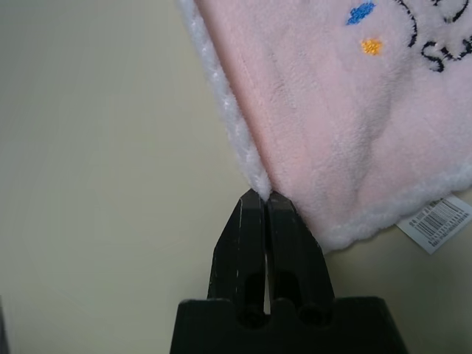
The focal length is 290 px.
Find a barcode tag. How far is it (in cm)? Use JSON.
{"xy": [436, 223], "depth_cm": 11.4}
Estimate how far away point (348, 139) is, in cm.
11.3
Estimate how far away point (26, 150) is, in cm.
14.3
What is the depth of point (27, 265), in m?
0.14
